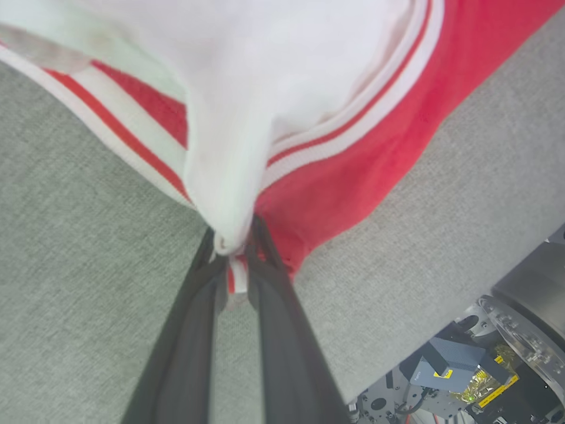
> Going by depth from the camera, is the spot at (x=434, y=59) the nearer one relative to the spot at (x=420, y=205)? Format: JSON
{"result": true}
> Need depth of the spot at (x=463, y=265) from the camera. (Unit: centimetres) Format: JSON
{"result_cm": 15.5}
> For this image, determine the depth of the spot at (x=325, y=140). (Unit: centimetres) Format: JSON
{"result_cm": 10.8}
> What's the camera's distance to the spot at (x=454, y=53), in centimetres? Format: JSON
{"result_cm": 10.9}
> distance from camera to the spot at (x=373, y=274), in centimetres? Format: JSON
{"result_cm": 14.4}
